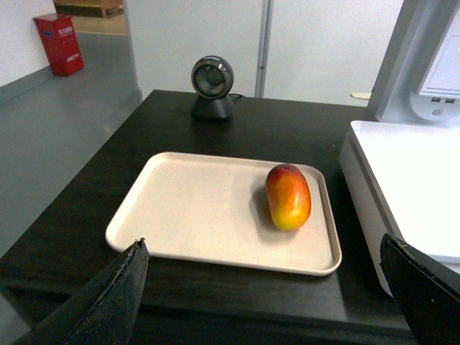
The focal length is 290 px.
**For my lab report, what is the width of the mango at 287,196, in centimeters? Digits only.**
5.8

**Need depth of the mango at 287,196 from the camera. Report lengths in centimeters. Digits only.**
38.1

